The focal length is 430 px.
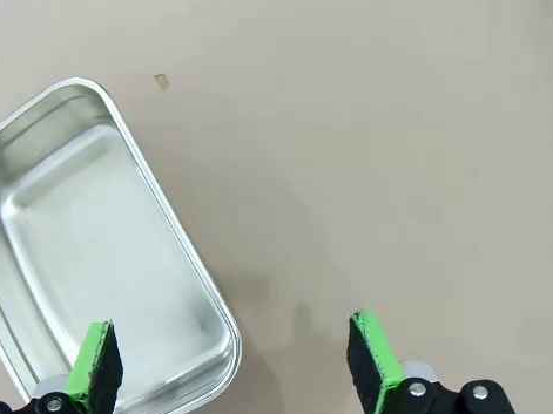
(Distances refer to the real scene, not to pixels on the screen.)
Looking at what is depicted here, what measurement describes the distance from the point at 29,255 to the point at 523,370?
336 mm

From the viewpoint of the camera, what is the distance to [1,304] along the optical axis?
0.685 ft

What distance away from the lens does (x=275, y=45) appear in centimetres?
26.4

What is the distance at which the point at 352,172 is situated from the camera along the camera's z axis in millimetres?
253

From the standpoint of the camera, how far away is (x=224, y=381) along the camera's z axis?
206 millimetres

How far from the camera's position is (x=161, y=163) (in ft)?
0.837

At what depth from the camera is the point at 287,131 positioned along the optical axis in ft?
0.841

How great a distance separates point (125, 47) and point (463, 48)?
23.4 cm

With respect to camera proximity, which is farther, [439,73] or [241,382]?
[439,73]

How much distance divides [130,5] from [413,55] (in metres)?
0.201

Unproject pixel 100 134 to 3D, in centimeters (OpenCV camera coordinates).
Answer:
(-11.4, -4.8, 25.8)

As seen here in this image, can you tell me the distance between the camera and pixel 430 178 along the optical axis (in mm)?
251

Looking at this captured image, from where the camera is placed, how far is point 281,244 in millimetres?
248

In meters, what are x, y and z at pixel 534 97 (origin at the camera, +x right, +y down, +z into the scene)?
(0.184, -0.077, 0.258)

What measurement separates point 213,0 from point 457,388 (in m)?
0.303

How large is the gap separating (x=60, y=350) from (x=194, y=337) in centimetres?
9.3

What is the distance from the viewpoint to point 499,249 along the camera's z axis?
0.245m

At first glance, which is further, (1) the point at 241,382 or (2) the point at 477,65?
(2) the point at 477,65

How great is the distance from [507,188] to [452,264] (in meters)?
0.064

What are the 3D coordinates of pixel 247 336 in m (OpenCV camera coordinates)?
(-0.017, 0.076, 0.241)
